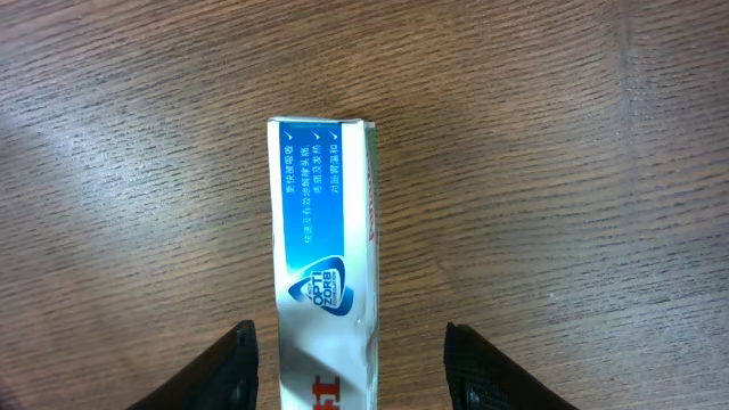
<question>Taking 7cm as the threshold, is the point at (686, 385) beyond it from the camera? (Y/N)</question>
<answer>Y</answer>
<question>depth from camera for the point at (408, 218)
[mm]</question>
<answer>140</answer>
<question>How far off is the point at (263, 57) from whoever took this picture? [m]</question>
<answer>0.130</answer>
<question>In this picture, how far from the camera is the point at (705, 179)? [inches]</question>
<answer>5.3</answer>
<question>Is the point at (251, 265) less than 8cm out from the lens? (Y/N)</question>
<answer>N</answer>
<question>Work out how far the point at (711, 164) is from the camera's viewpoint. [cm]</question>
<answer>13.3</answer>
